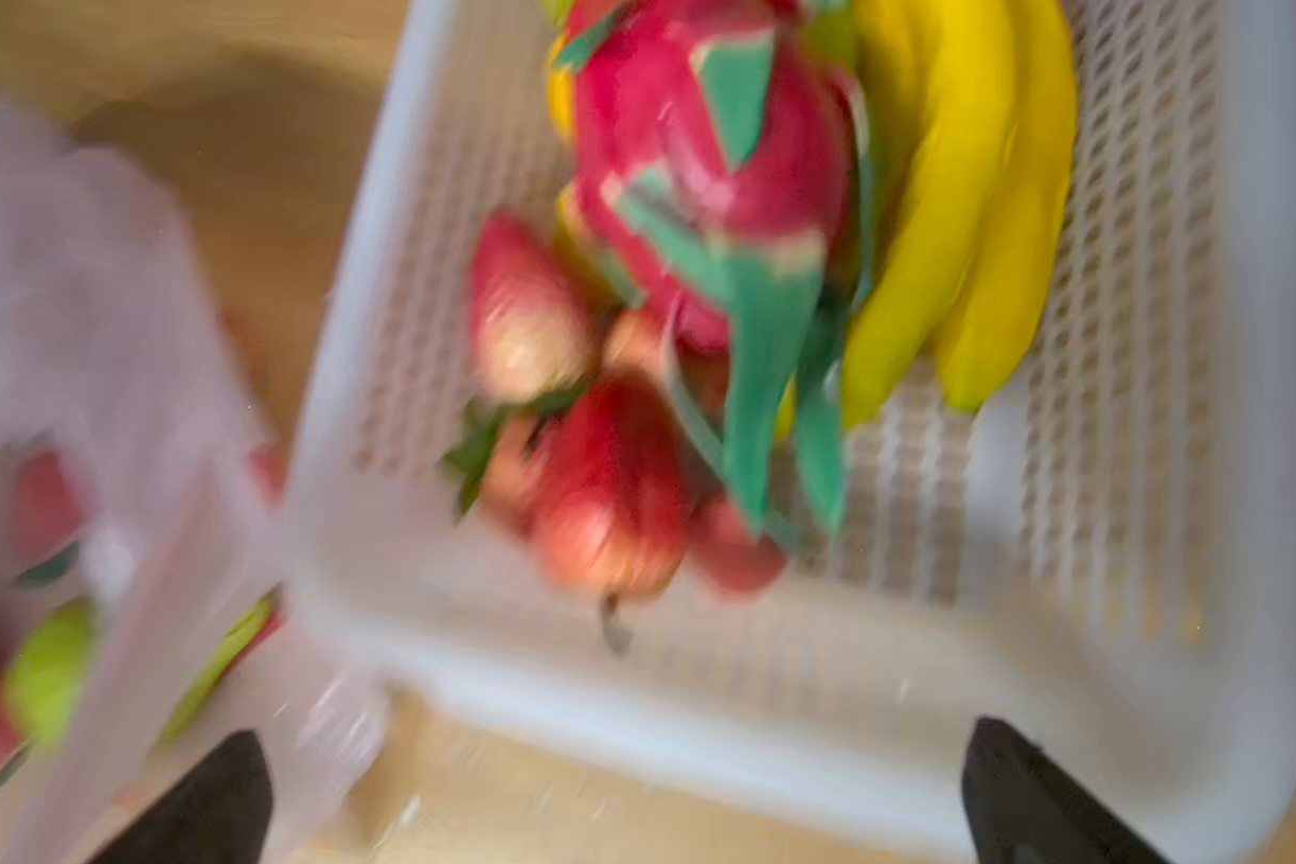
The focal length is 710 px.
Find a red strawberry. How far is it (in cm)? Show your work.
Pixel: (534, 322)
Opposite edges: (513, 215), (542, 394)
Size in the image = sqrt((542 - 513)^2 + (394 - 215)^2) = 181 px
True size ≈ 6.4 cm
Depth = focal length * true size / size in the image = 710 * 6.4 / 181 = 25.1 cm
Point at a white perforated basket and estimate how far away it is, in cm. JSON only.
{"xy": [1064, 569], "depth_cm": 22.3}
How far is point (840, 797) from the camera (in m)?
0.170
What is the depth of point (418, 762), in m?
0.296
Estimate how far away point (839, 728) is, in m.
0.180
